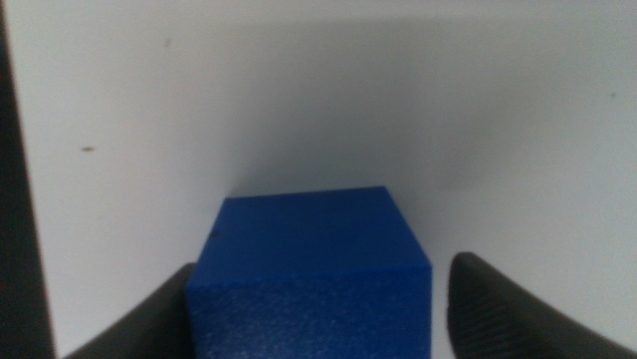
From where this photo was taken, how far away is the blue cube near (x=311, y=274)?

Relative to the camera, the blue cube near (x=311, y=274) sits at a depth of 3.3 inches.

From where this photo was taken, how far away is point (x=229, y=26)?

Relative to the camera, point (x=229, y=26) sits at a depth of 4.9 inches.

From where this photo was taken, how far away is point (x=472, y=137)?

Relative to the camera, point (x=472, y=137) sits at a depth of 5.4 inches.

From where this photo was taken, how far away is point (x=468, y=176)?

Relative to the camera, point (x=468, y=176) sits at a depth of 5.5 inches.

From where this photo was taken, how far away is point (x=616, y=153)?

Relative to the camera, point (x=616, y=153) sits at a depth of 5.6 inches.

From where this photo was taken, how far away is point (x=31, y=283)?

Relative to the camera, point (x=31, y=283) sits at a depth of 5.4 inches.

